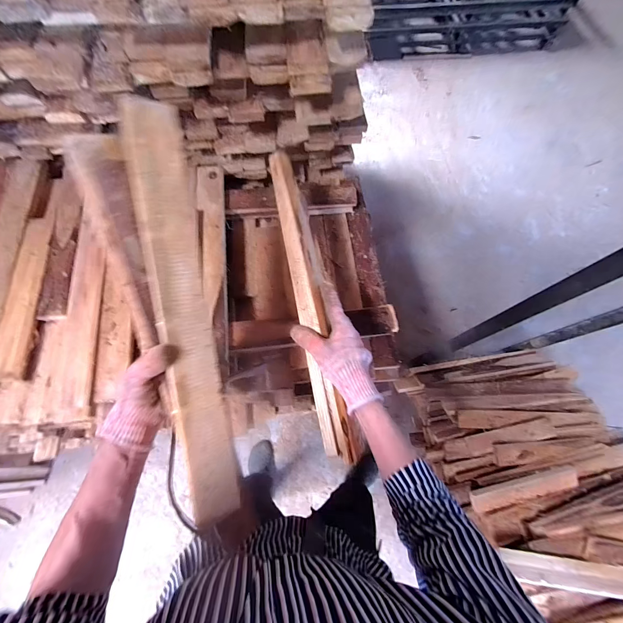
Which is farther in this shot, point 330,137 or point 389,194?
point 389,194

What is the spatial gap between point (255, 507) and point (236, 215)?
76.4 cm

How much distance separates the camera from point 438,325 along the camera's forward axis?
1398mm

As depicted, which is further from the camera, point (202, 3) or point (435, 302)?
point (435, 302)

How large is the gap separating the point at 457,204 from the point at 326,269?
1.51 m

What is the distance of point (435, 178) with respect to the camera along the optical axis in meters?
1.83

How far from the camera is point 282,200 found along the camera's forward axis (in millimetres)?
475

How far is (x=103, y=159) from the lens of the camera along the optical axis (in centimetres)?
31.2

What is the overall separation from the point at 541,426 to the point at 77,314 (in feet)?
4.06

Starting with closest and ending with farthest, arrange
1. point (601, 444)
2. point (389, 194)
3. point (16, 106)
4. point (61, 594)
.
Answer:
point (61, 594) → point (16, 106) → point (601, 444) → point (389, 194)

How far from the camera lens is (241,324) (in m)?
0.54

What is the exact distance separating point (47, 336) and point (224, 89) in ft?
1.75

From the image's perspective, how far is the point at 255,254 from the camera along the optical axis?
2.092 feet

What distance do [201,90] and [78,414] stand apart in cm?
60.3

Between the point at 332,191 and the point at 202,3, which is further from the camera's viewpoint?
the point at 332,191

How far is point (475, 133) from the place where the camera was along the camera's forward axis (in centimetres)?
202.6

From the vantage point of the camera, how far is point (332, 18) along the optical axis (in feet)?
1.32

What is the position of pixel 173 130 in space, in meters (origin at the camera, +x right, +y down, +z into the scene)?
(-0.159, -0.209, 0.332)

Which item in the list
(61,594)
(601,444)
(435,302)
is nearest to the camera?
(61,594)

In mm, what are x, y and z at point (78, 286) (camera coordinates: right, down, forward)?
(-414, -44, 512)

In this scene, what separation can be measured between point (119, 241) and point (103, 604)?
374 millimetres

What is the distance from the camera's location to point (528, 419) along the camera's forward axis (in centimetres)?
90.8

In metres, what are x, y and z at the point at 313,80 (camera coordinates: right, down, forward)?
(0.003, -0.368, 0.459)
